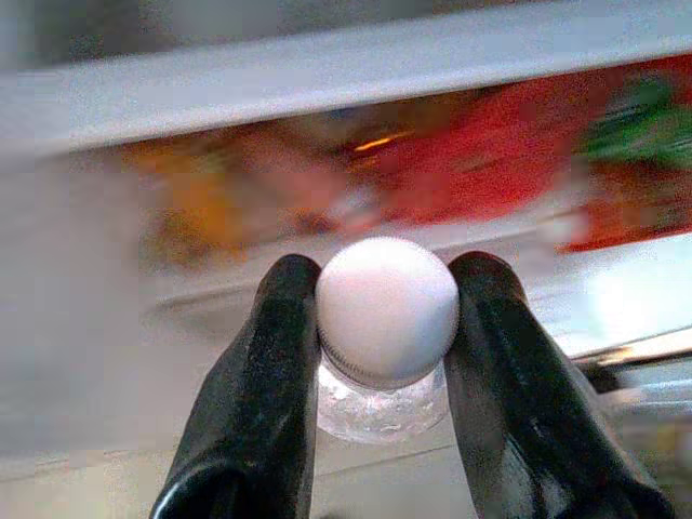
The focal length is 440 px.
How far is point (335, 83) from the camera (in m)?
0.187
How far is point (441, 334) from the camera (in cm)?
8.1
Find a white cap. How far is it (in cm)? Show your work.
Pixel: (387, 294)
Edge pixels: (383, 237), (392, 388)
Apparent size = √((392 - 383)² + (388 - 237)²) = 151 px
True size ≈ 2.9 cm
Distance from the camera = focal length · true size / apparent size = 440 · 2.9 / 151 = 8.5 cm
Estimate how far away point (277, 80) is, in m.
0.185
